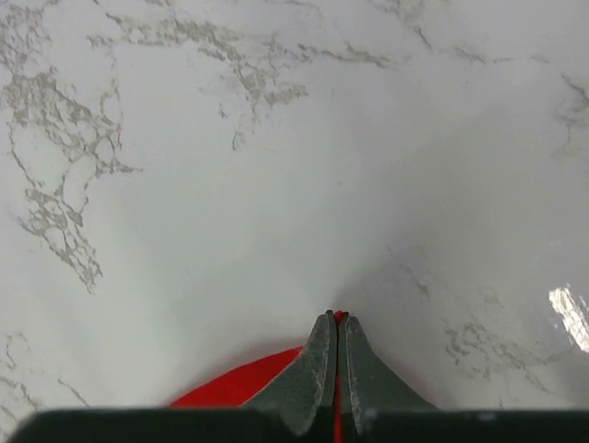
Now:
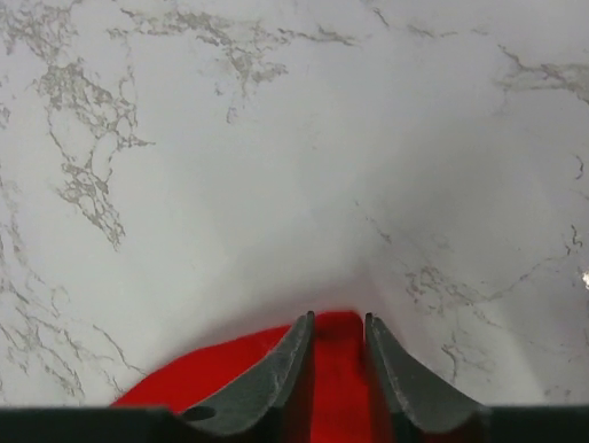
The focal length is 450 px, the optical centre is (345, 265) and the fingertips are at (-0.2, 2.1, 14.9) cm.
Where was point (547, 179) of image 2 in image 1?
out of view
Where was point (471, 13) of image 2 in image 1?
[530, 37]
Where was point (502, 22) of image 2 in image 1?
[566, 49]
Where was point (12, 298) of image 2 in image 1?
out of view
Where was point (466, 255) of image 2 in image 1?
[519, 311]
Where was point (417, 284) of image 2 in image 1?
[459, 342]
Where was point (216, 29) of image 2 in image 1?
[221, 41]
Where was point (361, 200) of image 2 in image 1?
[394, 245]
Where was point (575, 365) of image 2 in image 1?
out of view
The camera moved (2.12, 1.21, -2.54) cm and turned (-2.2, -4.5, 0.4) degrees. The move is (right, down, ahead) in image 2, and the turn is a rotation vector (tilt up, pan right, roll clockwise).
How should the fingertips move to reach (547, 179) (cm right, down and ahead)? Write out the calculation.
Match in image 1: out of view, so can't triangulate
Depth ~ 14.6 cm
Right of the camera = (x - centre x) * depth / focal length = (547 - 345) * 14.6 / 450 = 6.6 cm
Down from the camera = (y - centre y) * depth / focal length = (179 - 265) * 14.6 / 450 = -2.8 cm
Offset = (right, down, depth) - fingertips = (6.6, -2.8, 14.6) - (-0.2, 2.1, 14.9) = (6.8, -4.9, -0.3) cm
Would the fingertips close on that exact spot? no
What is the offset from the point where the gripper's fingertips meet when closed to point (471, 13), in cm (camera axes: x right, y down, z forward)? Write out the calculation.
Match in image 1: (530, 37)
Lens distortion: small
Without the rotation = (530, 37) rotated by (2.2, 4.5, -0.4) degrees = (576, 4)
Shift in x = 576 - 471 = 105 px
Pixels from centre = 576 - 345 = 231 px
Depth = (focal length * move right - pixels from centre * move ahead) / shift = (450 * 2.12 - 231 * (-2.54)) / 105 = (954 - (-586.74)) / 105 = 1540.74 / 105 = 14.7 cm
Right of the camera = (x - centre x) * depth / focal length = (471 - 345) * 14.7 / 450 = 4.1 cm
Down from the camera = (y - centre y) * depth / focal length = (13 - 265) * 14.7 / 450 = -8.2 cm
Offset = (right, down, depth) - fingertips = (4.1, -8.2, 14.7) - (-0.2, 2.1, 14.9) = (4.3, -10.3, -0.2) cm
Would the fingertips close on that exact spot? no
